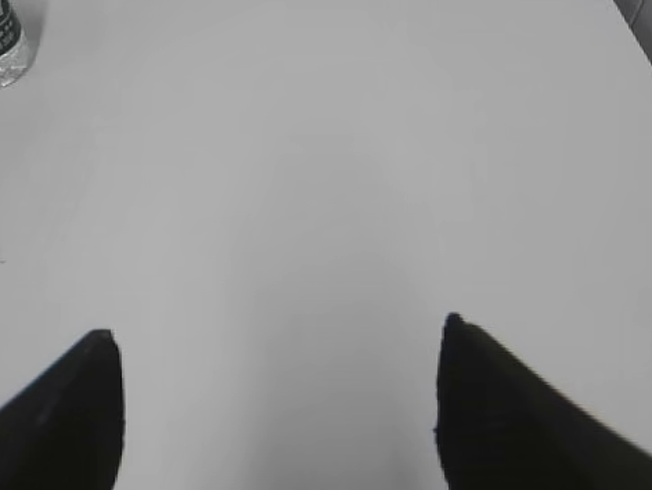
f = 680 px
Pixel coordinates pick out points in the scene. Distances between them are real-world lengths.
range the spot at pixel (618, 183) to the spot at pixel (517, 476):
15 inches
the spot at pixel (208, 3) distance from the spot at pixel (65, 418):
19 inches
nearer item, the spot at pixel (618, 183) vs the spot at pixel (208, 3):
The spot at pixel (618, 183)
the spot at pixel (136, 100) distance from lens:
18 inches
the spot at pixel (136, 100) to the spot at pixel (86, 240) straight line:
5 inches
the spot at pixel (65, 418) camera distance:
4 inches
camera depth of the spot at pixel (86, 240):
15 inches
